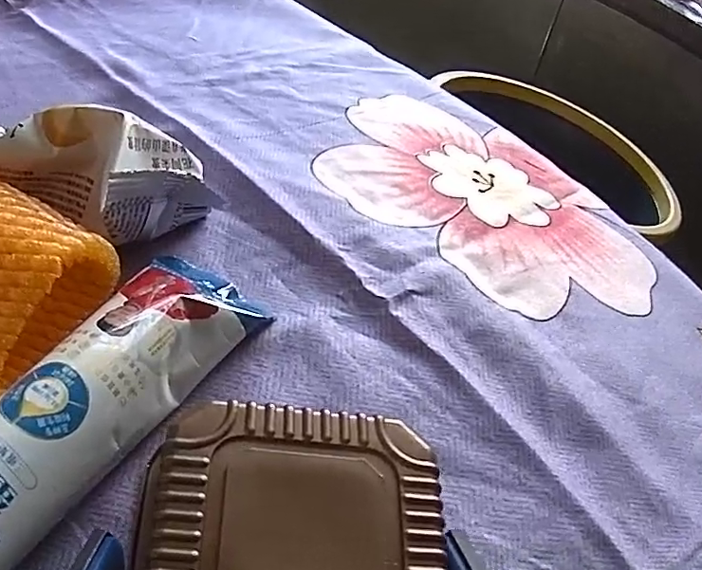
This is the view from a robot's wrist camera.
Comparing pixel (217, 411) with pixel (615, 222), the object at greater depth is pixel (615, 222).
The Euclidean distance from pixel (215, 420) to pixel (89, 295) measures 5.9 centimeters.
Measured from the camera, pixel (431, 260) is 20.6 centimeters away.
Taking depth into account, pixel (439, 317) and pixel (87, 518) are 12.1 centimeters apart.
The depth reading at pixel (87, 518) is 11.4 centimeters.
